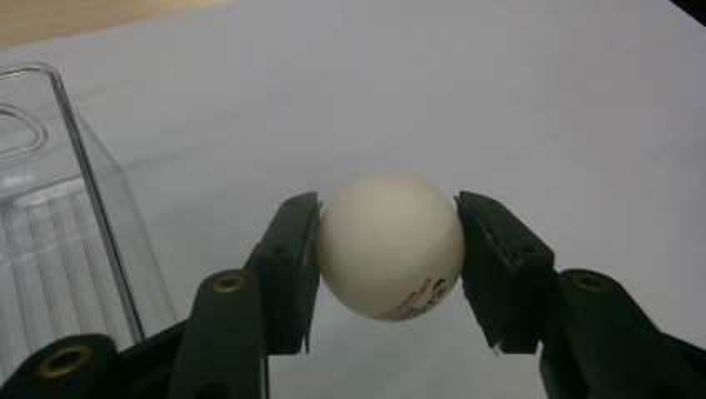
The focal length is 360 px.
Seen from the camera, pixel [545, 83] lies further off than pixel [75, 211] by about 10.9 centimeters.
The vector from pixel [370, 78] to pixel [545, 83] has a length of 15.3 centimeters.
Looking at pixel [591, 87] and pixel [475, 125], what sits nearer the lens is pixel [475, 125].
From where the picture was taken, pixel [370, 78] is about 27.4 centimeters away.
Pixel [328, 133] is at a depth of 24.6 centimeters.
The range from the camera to pixel [115, 330] is 17.3 centimeters.
